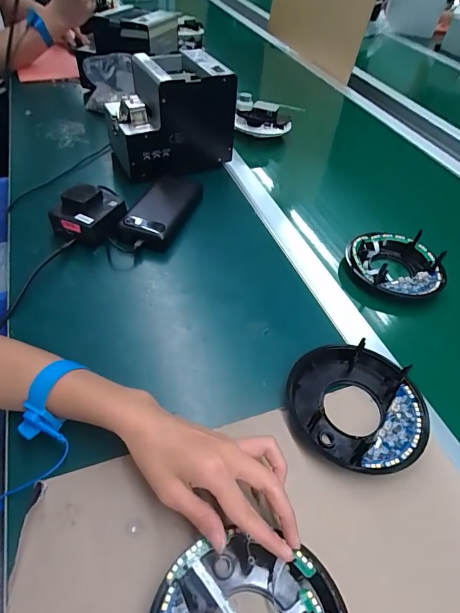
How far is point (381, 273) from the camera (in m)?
0.494
